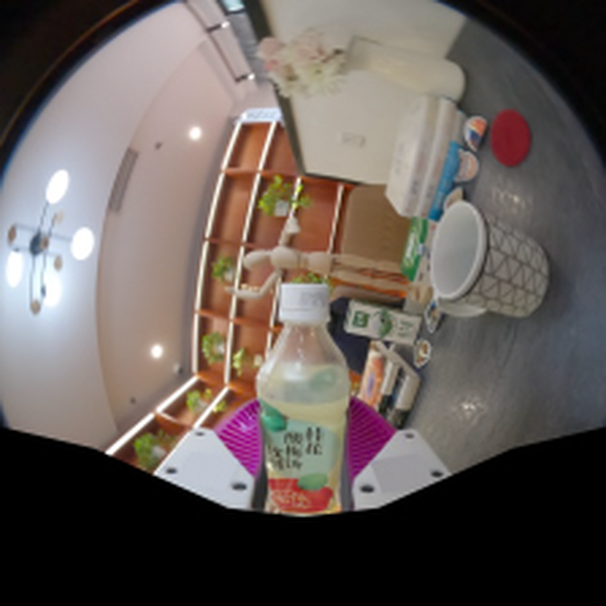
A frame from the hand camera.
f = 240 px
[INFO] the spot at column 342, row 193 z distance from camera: 229.8 centimetres
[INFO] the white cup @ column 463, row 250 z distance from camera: 16.5 centimetres
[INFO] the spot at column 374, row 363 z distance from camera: 45.9 centimetres
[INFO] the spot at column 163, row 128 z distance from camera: 131.3 centimetres
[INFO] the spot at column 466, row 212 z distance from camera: 13.8 centimetres
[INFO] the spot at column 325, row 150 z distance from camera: 90.0 centimetres
